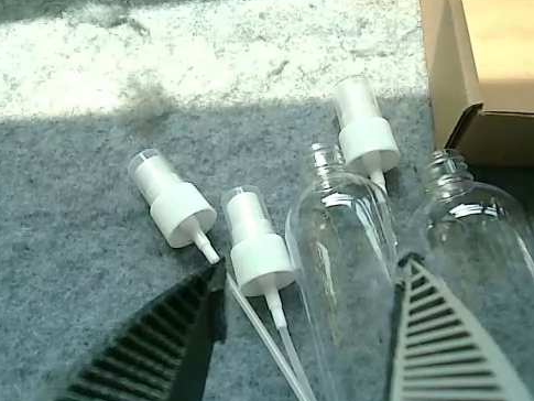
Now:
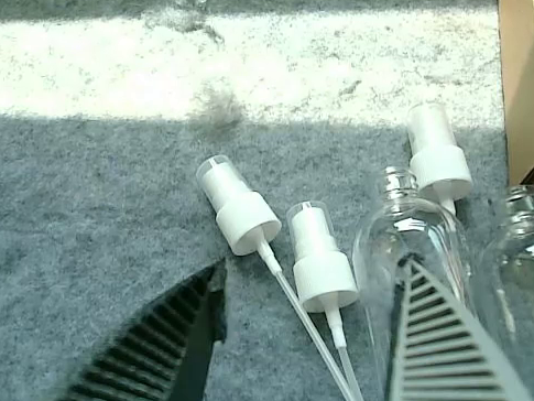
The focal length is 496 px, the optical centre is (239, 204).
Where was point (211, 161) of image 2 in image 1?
[142, 156]
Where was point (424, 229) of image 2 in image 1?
[350, 203]
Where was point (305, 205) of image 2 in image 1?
[238, 190]
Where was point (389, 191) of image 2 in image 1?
[316, 167]
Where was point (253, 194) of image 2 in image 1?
[186, 185]
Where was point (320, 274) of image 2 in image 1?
[257, 258]
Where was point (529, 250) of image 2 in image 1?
[452, 212]
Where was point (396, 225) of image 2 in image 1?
[324, 201]
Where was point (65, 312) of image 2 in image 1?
[7, 323]
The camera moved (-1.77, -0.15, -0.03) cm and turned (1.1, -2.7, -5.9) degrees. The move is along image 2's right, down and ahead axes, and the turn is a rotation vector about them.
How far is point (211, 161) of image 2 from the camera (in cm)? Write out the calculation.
In image 1: (142, 156)
Lens distortion: small
Without the rotation = (142, 156) rotated by (-1.1, 2.7, 5.9) degrees = (171, 157)
Shift in x = 171 - 211 = -40 px
Pixels from centre = 171 - 239 = -68 px
Depth = (focal length * move right - pixels from centre * move ahead) / shift = (496 * (-1.77) - (-68) * (-0.03)) / (-40) = (-877.92 - 2.04) / (-40) = -879.96 / (-40) = 22.0 cm
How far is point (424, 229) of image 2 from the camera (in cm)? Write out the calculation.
In image 1: (350, 203)
Lens distortion: small
Without the rotation = (350, 203) rotated by (-1.1, 2.7, 5.9) degrees = (374, 225)
Shift in x = 374 - 424 = -50 px
Pixels from centre = 374 - 239 = 135 px
Depth = (focal length * move right - pixels from centre * move ahead) / shift = (496 * (-1.77) - 135 * (-0.03)) / (-50) = (-877.92 - (-4.05)) / (-50) = -873.87 / (-50) = 17.5 cm
